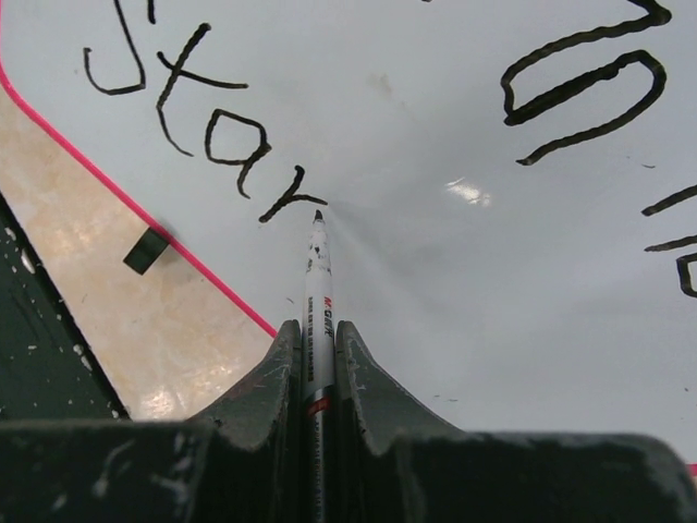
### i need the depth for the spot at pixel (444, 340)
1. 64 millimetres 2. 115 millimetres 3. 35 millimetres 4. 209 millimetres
4. 209 millimetres

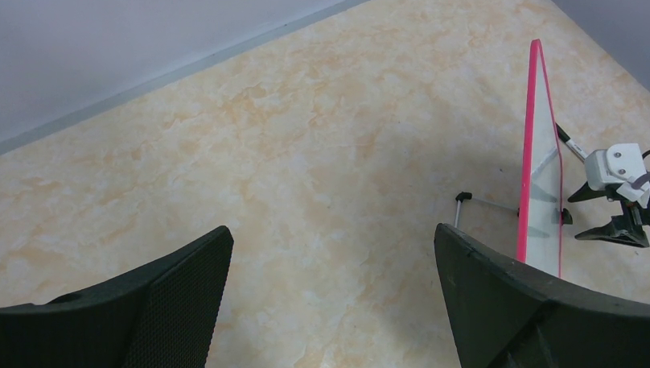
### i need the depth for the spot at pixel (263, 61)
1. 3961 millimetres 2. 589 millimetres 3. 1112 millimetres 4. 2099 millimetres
2. 589 millimetres

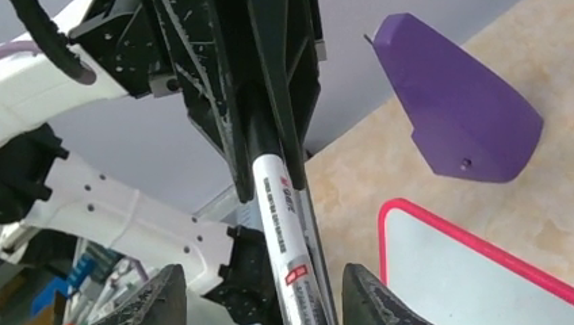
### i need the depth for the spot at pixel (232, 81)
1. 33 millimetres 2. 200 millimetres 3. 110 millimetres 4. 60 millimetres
2. 200 millimetres

